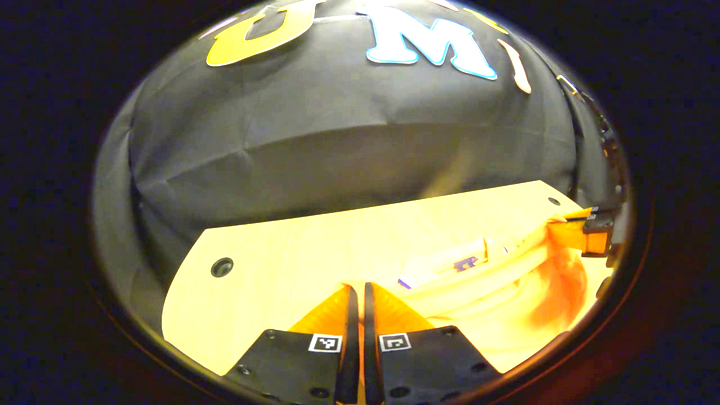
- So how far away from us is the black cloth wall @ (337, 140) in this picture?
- Approximately 31.0 cm.
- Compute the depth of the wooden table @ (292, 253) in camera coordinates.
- Approximately 26.9 cm.
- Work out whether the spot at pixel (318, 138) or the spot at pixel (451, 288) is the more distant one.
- The spot at pixel (318, 138).
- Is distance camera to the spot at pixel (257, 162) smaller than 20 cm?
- No.
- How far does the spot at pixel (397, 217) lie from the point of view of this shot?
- Approximately 33.2 cm.
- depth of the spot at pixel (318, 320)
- Approximately 8.4 cm.
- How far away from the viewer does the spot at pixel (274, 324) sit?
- Approximately 15.5 cm.
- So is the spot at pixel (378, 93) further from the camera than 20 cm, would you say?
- Yes.
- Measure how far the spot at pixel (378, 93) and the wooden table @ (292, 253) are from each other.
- Approximately 35.3 cm.
